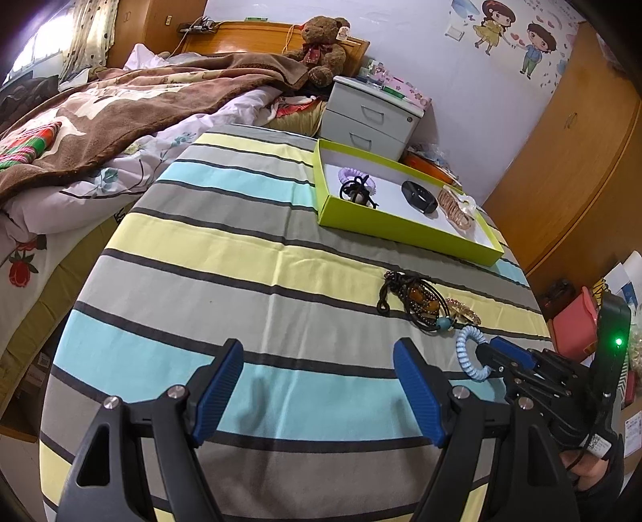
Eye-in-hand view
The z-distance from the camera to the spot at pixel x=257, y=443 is 111 mm.
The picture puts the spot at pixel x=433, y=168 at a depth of 1119 mm.
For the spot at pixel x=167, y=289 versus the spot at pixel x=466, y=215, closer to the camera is the spot at pixel x=167, y=289.
